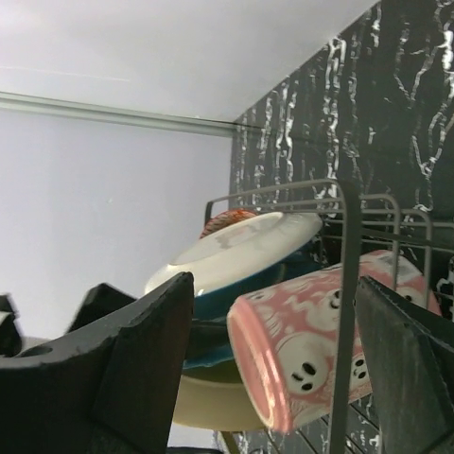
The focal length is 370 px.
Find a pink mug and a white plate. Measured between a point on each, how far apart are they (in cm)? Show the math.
Pink mug: at (283, 325), depth ≈ 21.4 cm
White plate: at (243, 250), depth ≈ 33.2 cm
Difference across the image ≈ 5.0 cm
Depth difference = 33.2 - 21.4 = 11.8 cm
Straight-line distance = √(difference across the image² + depth difference²) = √(5.0² + 11.8²) = 12.8 cm
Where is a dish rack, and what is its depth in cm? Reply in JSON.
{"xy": [350, 210], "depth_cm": 18.2}
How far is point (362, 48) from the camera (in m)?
0.385
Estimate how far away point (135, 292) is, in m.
0.885
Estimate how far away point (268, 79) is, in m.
0.605
